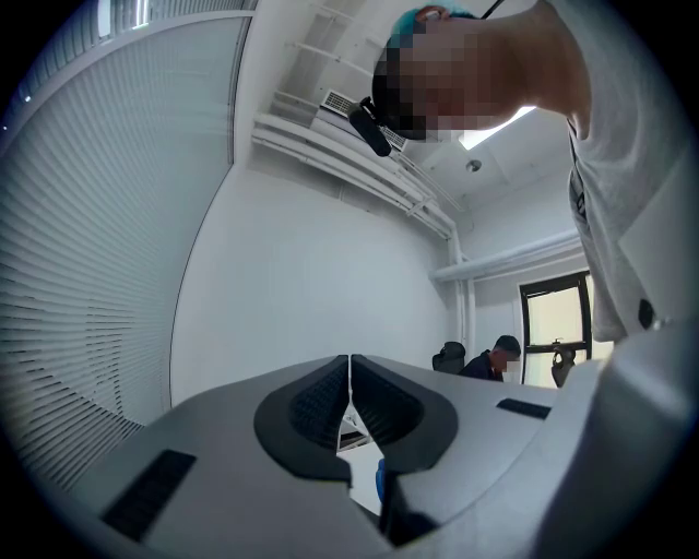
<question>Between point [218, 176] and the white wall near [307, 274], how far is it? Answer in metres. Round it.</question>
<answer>1.1</answer>
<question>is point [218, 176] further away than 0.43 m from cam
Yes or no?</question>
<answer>Yes</answer>
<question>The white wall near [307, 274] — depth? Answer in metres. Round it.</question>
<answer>1.4</answer>
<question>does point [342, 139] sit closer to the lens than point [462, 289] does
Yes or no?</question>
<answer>Yes</answer>
